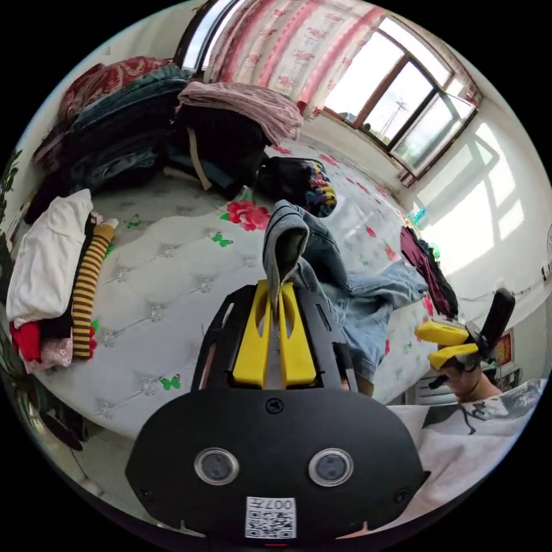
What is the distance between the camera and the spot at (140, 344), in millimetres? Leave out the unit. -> 215
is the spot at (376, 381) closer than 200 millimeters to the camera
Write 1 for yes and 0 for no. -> 0
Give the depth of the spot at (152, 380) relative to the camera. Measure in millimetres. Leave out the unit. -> 194
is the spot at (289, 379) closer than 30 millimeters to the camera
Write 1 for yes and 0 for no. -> 0
